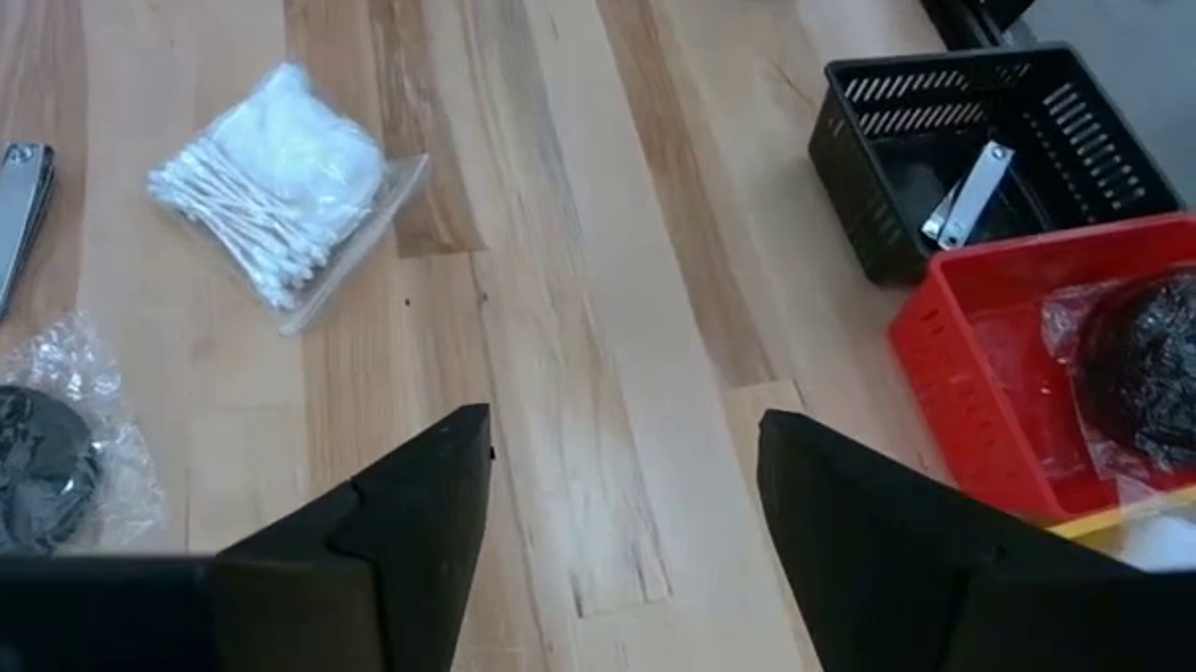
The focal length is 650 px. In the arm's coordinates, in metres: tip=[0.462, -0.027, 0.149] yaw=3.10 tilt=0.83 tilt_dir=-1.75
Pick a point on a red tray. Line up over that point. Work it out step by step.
Red tray: pixel (987, 376)
Spot straight below the gripper: (532, 546)
Error right in the image ≈ 0.170 m
Error up in the image ≈ 0.059 m
Image right, in the arm's axes = (cos(yaw), sin(yaw)) = (cos(3.10), sin(3.10)) = (-0.999, 0.042)
Image up, in the arm's axes = (-sin(yaw), cos(yaw)) = (-0.042, -0.999)
Move = error right × image right + error up × image up = 0.170 × (-0.999, 0.042) + 0.059 × (-0.042, -0.999) = (-0.172, -0.052) m
Target = tip + move = (0.462, -0.027) + (-0.172, -0.052) = (0.290, -0.079) m
Distance to move = √((-0.172)² + (-0.052)²) = 0.180 m
Lined up before the move (within 0.02 m)? 0.180 ≥ 0.02, so no
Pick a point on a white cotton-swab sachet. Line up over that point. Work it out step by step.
White cotton-swab sachet: pixel (283, 180)
Spot straight below the gripper: (532, 546)
Error right in the image ≈ -0.114 m
Error up in the image ≈ 0.145 m
Image right, in the arm's axes = (cos(yaw), sin(yaw)) = (cos(3.10), sin(3.10)) = (-0.999, 0.042)
Image up, in the arm's axes = (-sin(yaw), cos(yaw)) = (-0.042, -0.999)
Move = error right × image right + error up × image up = -0.114 × (-0.999, 0.042) + 0.145 × (-0.042, -0.999) = (0.108, -0.150) m
Target = tip + move = (0.462, -0.027) + (0.108, -0.150) = (0.570, -0.177) m
Distance to move = √(0.108² + (-0.150)²) = 0.185 m
Lined up before the move (within 0.02 m)? 0.185 ≥ 0.02, so no
